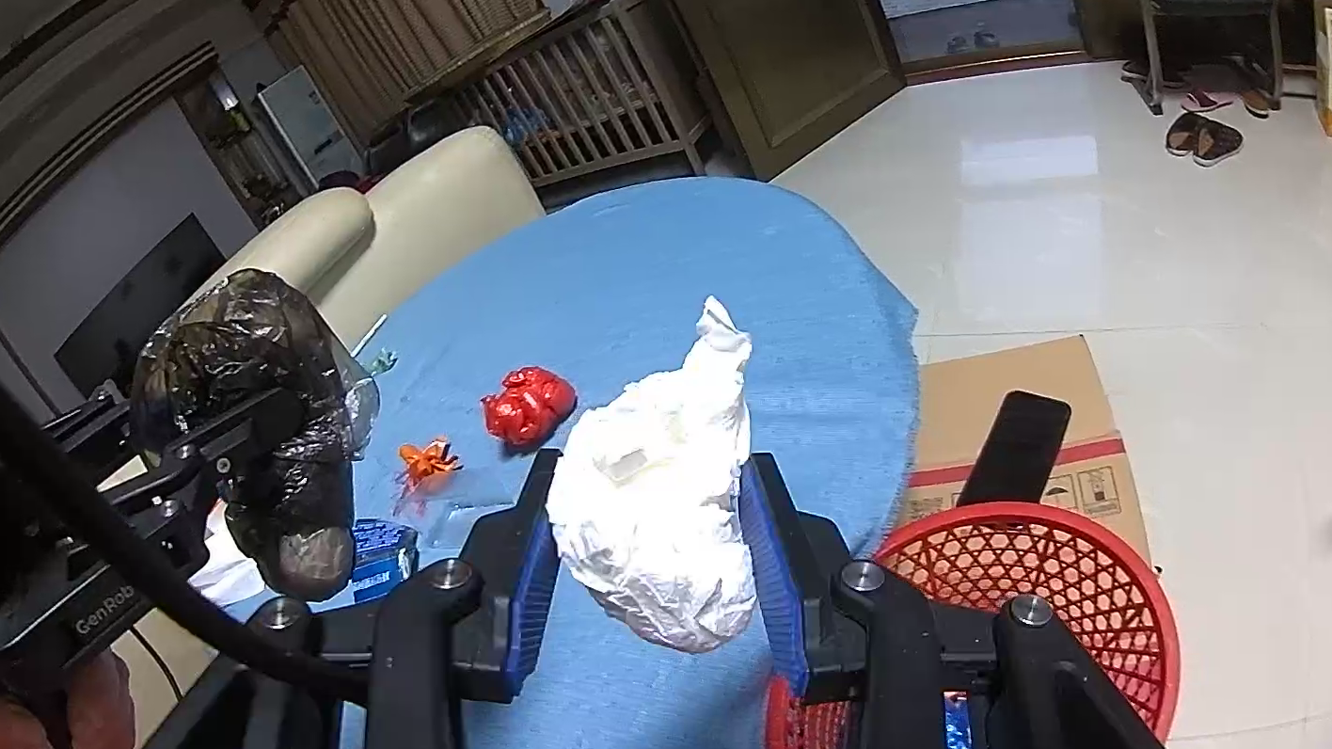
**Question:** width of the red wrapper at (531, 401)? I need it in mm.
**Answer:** 78 mm

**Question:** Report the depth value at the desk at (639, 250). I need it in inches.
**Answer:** 27.9 in

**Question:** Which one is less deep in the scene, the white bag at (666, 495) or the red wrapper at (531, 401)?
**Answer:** The white bag

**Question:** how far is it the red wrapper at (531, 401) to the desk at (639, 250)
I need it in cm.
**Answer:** 28.9 cm

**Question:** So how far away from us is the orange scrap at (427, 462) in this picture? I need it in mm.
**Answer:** 520 mm

